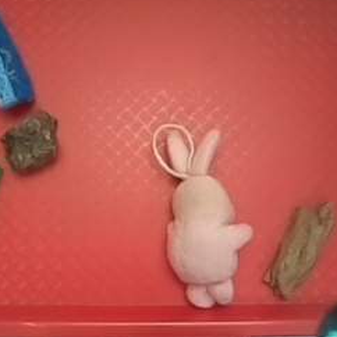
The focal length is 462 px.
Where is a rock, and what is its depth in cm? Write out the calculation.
Location: (30, 141)
Edge pixels: (6, 159), (57, 127)
Apparent size = sqrt((57 - 6)**2 + (159 - 127)**2) = 60 px
Physical size ~ 3.6 cm
Depth = focal length * physical size / apparent size = 462 * 3.6 / 60 = 27.7 cm
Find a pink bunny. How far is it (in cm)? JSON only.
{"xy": [201, 223], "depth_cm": 26.3}
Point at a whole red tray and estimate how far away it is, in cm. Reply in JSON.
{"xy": [160, 35], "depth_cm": 30.2}
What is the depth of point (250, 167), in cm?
29.4
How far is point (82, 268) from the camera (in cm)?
28.6
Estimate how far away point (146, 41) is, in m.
0.301
